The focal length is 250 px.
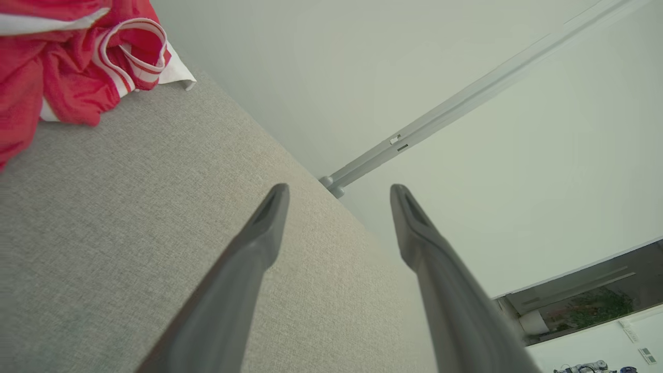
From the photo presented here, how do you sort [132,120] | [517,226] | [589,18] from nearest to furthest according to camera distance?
[132,120]
[589,18]
[517,226]

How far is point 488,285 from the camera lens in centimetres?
106.1

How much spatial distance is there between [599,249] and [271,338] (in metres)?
1.310

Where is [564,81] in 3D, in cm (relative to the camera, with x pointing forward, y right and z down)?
(59.7, 57.6, -24.0)

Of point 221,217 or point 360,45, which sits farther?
point 360,45

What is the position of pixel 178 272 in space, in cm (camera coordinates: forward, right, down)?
(19.2, -11.7, 7.3)

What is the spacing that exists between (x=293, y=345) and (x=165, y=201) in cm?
17.7

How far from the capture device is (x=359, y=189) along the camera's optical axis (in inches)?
32.48

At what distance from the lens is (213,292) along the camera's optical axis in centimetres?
6.4

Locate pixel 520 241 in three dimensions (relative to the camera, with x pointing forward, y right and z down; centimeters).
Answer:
(91.6, 70.5, 23.3)

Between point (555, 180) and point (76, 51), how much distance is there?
42.10 inches

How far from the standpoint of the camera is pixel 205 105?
1.047 feet

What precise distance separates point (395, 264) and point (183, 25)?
0.719 meters

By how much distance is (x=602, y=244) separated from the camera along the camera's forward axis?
35.82 inches

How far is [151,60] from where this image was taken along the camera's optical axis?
0.227 meters

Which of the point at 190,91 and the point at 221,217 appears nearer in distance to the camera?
the point at 221,217

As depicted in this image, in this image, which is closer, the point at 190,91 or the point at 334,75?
the point at 190,91

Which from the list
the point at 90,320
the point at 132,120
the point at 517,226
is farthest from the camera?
the point at 517,226

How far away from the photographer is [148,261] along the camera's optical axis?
0.180m

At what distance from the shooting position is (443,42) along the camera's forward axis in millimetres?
561

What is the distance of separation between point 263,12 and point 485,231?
965 millimetres

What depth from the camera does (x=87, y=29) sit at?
0.175 meters

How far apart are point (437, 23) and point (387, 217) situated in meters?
0.588
